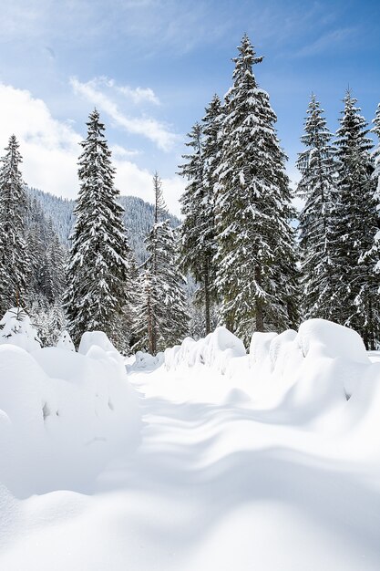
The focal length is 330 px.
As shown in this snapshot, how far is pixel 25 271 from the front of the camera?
69.3ft

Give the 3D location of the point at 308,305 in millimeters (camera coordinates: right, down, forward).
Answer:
(6844, 1132, 19188)

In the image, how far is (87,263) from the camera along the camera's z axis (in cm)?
1814

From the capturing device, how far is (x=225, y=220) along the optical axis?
14781 mm

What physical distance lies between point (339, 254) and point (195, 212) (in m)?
8.51

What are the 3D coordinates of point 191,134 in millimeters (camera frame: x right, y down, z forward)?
(120, -9941, 21891)

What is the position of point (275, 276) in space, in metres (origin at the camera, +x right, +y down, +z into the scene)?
(3.98, -0.40, 15.44)

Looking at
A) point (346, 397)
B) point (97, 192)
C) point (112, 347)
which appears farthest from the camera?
point (97, 192)

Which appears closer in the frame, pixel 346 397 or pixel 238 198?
pixel 346 397

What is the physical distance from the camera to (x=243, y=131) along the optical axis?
46.5 feet

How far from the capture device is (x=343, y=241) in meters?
17.9

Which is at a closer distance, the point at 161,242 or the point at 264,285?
the point at 264,285

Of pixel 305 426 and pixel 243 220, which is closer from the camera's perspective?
pixel 305 426

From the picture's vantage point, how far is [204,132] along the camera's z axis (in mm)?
20109

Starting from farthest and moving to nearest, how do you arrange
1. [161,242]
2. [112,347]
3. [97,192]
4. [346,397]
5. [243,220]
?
[161,242] > [97,192] > [243,220] > [112,347] > [346,397]

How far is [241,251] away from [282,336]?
789cm

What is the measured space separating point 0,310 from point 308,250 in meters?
17.9

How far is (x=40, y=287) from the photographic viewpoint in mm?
58000

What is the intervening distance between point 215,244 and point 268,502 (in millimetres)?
16493

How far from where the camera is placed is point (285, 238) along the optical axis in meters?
14.5

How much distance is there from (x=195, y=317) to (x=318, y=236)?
142 feet

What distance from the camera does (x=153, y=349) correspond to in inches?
905

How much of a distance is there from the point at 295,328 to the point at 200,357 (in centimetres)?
748
